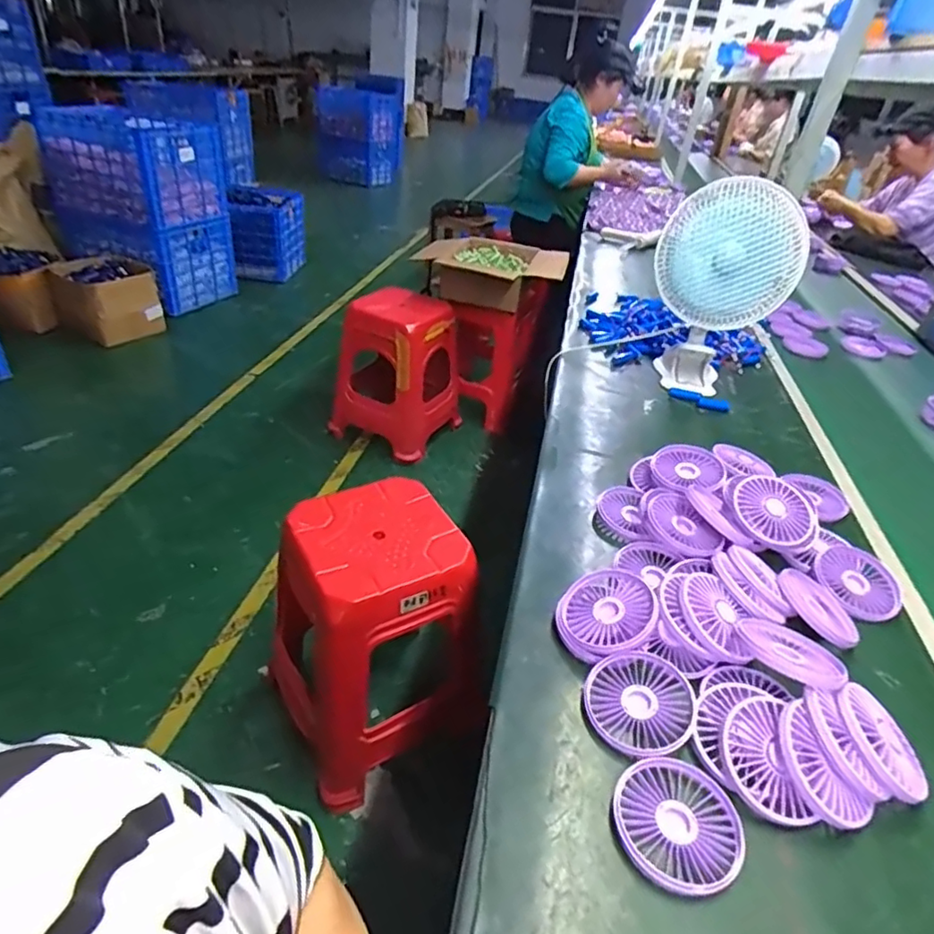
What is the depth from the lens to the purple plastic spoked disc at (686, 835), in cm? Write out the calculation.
Edge pixels: (678, 759), (678, 896)
True span parallel to the image plane ~ 9.9 cm
Apparent span = 896 - 759 = 137 px
Focal length ~ 590 px
Depth = focal length * true span / apparent span = 590 * 9.9 / 137 = 42.6 cm
